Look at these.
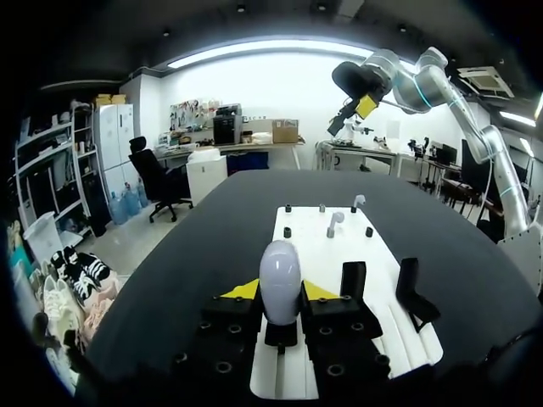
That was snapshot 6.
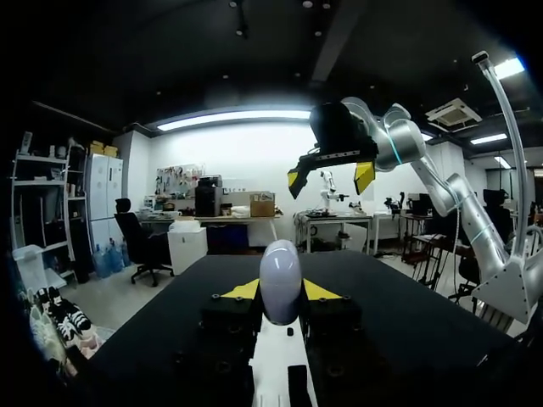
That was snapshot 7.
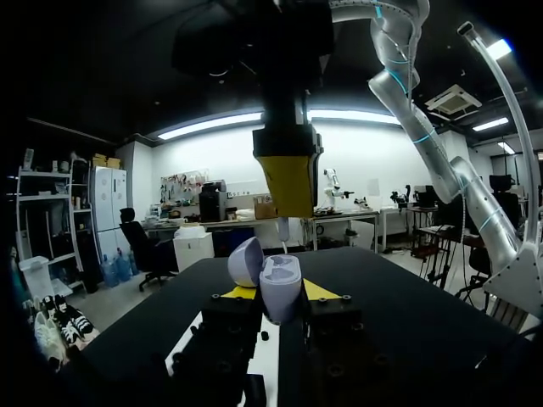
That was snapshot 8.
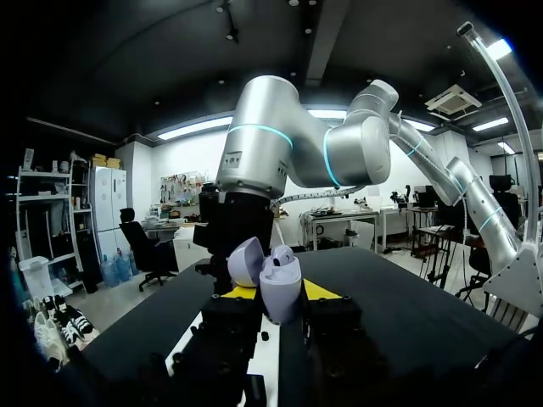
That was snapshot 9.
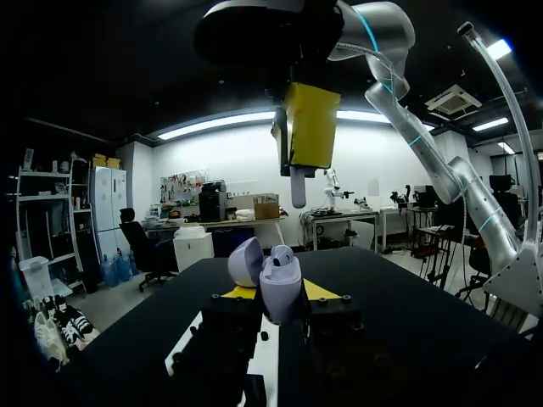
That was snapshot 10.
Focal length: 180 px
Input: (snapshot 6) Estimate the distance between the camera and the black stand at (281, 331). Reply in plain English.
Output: Around 10.0 cm.
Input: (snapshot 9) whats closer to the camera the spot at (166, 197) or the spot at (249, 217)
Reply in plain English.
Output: The spot at (249, 217), by the look of it.
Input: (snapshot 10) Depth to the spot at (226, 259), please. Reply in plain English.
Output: Maybe 67.3 cm.
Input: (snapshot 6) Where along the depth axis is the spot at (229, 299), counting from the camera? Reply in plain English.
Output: Maybe 8.9 cm.
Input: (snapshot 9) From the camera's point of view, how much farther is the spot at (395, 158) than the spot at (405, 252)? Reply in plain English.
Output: Approximately 62.7 cm.
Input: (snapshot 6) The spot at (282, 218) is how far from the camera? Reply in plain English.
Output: Looks like 29.6 cm.
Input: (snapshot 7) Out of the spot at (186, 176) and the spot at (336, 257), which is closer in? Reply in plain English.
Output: The spot at (336, 257) is nearer the lens.
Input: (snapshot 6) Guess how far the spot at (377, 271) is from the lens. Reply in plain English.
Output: Roughly 17.7 cm from the viewpoint.
